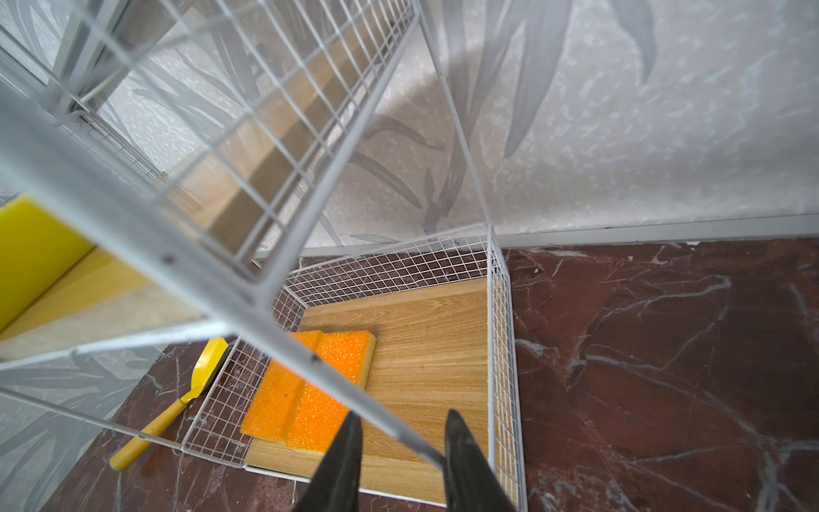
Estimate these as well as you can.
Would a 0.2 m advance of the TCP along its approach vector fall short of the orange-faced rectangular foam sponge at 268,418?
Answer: no
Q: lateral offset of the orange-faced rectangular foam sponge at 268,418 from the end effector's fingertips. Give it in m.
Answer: About 0.140 m to the left, I think.
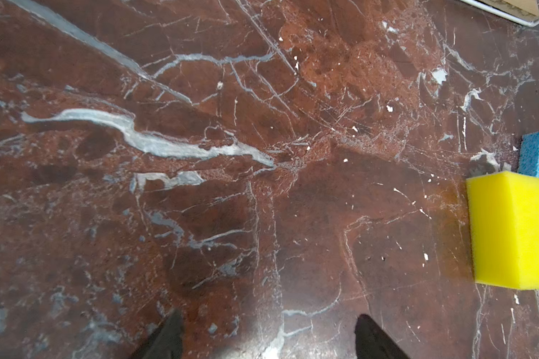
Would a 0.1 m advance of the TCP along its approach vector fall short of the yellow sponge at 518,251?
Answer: no
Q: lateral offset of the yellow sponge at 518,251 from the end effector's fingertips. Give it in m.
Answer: About 0.193 m to the right, I think.
